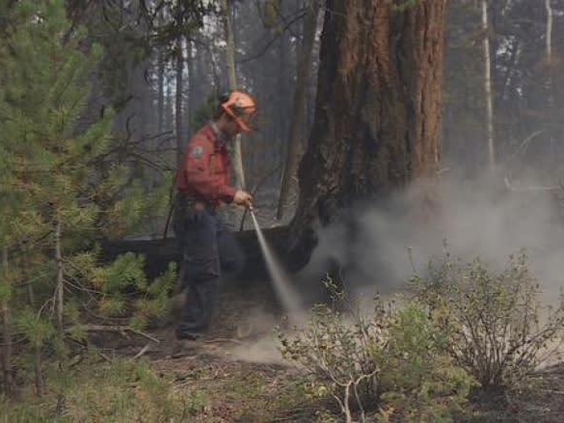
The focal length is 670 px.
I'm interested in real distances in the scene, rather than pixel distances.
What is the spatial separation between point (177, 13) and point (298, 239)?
8.61 ft

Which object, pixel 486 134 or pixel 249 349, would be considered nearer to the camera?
pixel 249 349

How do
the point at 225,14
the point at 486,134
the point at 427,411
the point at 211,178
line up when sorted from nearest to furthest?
the point at 427,411
the point at 211,178
the point at 225,14
the point at 486,134

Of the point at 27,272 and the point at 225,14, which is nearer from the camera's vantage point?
the point at 27,272

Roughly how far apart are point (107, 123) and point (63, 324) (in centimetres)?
111

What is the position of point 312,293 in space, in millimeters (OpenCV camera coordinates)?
(298, 791, 6445)

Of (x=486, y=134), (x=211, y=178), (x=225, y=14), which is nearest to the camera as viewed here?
(x=211, y=178)

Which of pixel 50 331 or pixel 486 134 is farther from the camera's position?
pixel 486 134

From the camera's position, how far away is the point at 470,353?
3597mm

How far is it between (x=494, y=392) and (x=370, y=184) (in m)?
2.79

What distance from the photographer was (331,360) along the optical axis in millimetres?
3629

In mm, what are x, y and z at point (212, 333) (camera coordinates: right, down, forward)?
(-631, 1114, 6091)

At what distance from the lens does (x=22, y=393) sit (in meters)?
4.00

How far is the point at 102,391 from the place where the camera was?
4.09m

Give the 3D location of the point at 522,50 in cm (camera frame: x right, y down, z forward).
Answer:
(1374, -922, 3801)

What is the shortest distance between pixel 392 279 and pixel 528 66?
35709mm

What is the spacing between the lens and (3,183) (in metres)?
3.29

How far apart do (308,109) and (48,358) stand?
28.5 ft

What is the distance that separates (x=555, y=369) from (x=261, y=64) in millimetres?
38136

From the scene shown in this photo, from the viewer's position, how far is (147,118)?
50.2 meters

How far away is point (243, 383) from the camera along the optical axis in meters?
4.48

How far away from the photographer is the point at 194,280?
221 inches

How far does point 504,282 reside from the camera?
3858 millimetres
